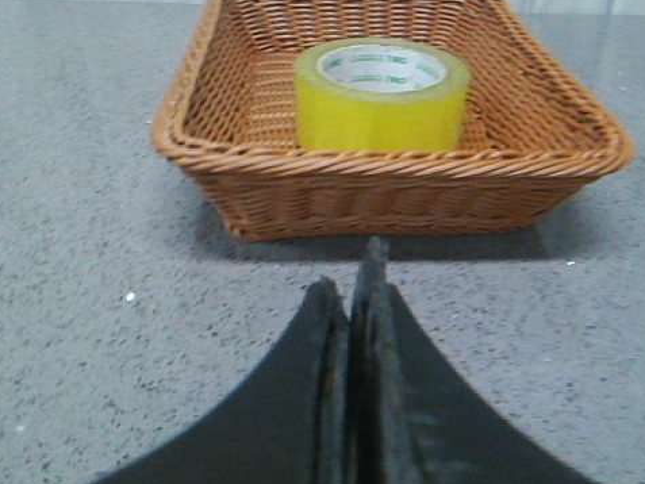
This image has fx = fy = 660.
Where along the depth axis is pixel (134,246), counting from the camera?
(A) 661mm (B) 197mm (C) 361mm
C
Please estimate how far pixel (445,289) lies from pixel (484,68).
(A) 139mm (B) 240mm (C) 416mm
B
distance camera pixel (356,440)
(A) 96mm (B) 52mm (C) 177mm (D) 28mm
A
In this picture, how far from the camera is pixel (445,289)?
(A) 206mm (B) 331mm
B
